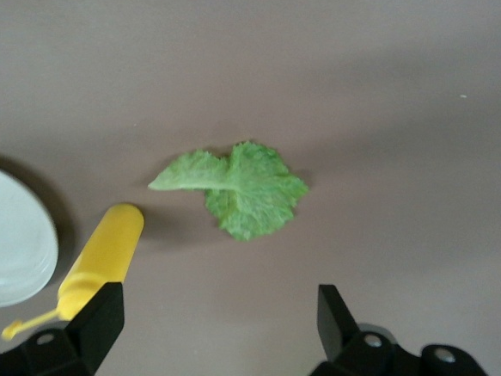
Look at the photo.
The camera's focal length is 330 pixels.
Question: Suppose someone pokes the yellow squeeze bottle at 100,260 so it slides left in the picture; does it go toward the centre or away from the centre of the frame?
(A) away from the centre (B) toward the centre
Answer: (A)

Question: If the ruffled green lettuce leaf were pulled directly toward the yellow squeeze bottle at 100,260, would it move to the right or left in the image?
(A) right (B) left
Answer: (B)

